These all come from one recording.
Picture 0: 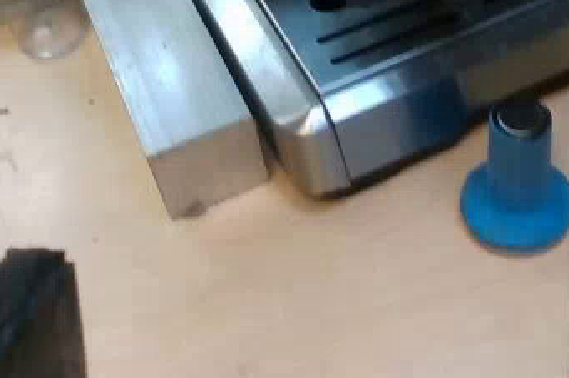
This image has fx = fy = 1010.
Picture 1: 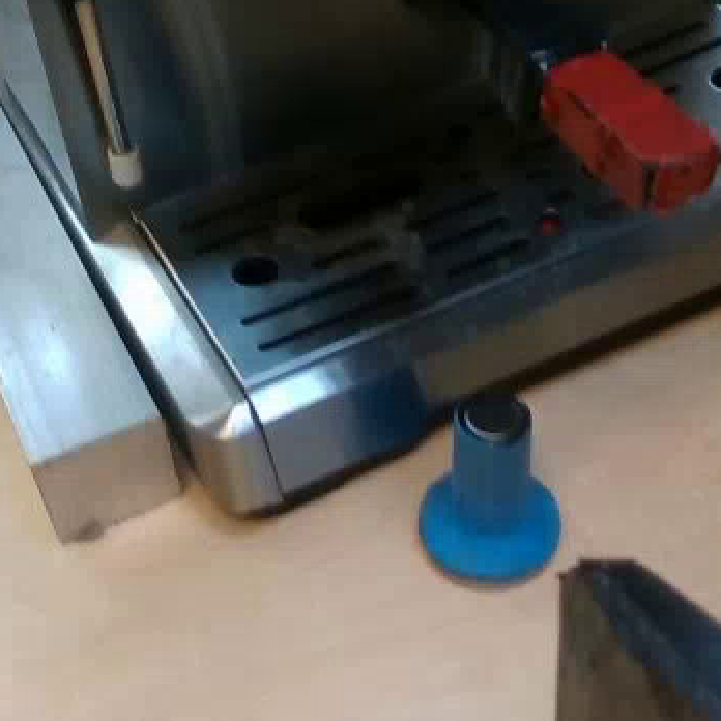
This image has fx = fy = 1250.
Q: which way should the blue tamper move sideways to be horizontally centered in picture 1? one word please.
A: left
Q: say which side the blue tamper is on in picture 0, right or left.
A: right
